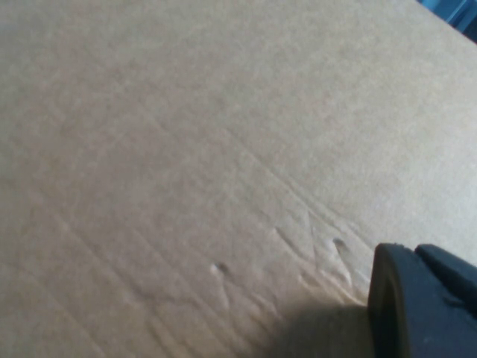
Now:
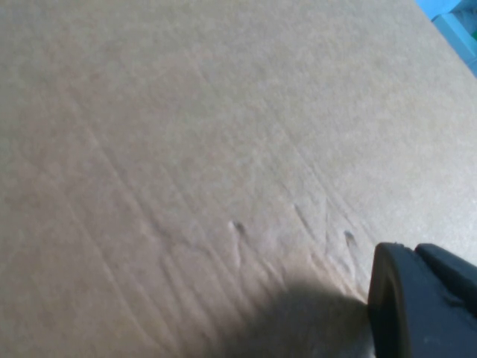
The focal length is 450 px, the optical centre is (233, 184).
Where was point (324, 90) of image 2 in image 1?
[289, 100]
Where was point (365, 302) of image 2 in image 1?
[365, 305]
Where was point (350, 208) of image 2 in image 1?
[335, 214]
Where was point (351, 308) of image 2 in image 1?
[352, 316]
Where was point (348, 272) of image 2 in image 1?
[344, 281]
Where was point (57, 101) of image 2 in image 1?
[23, 198]
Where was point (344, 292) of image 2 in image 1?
[343, 302]
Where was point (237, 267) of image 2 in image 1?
[226, 309]
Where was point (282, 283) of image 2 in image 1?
[275, 311]
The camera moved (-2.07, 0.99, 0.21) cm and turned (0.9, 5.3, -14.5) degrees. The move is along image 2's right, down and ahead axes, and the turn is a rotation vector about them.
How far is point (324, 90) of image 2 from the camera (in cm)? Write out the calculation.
In image 1: (289, 100)
Lens distortion: small
With the camera's turn undone = (289, 100) rotated by (-0.9, -5.3, 14.5) degrees = (266, 119)
Disparity in x = 266 - 324 = -58 px
Pixels from centre = 266 - 233 = 33 px
Depth = (focal length * move right - pixels from centre * move ahead) / disparity = (450 * (-2.07) - 33 * 0.21) / (-58) = (-931.5 - 6.93) / (-58) = -938.43 / (-58) = 16.2 cm
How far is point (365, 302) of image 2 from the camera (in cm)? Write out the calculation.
In image 1: (365, 305)
Lens distortion: small
With the camera's turn undone = (365, 305) rotated by (-0.9, -5.3, 14.5) degrees = (287, 334)
Disparity in x = 287 - 365 = -78 px
Pixels from centre = 287 - 233 = 54 px
Depth = (focal length * move right - pixels from centre * move ahead) / disparity = (450 * (-2.07) - 54 * 0.21) / (-78) = (-931.5 - 11.34) / (-78) = -942.84 / (-78) = 12.1 cm
